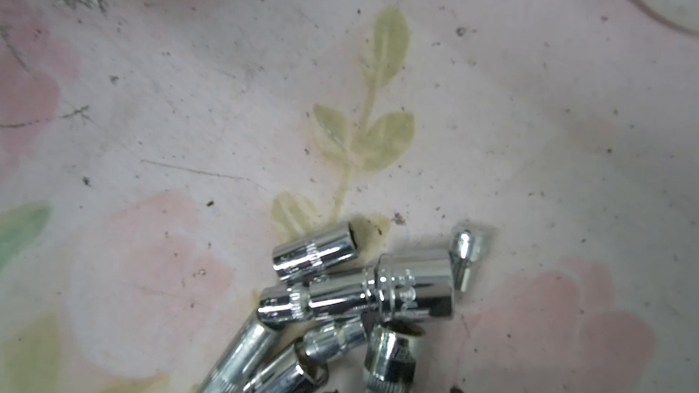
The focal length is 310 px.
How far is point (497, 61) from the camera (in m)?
0.105
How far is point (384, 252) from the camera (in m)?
0.106
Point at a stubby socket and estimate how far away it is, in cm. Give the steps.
Location: (328, 248)
Endpoints: (273, 269), (354, 238)
Span in the image = sqrt((354 - 273)**2 + (269 - 238)**2) = 87 px
Physical span ~ 2.7 cm
Distance = focal length * physical span / span in the image = 310 * 2.7 / 87 = 9.6 cm
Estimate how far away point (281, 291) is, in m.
0.099
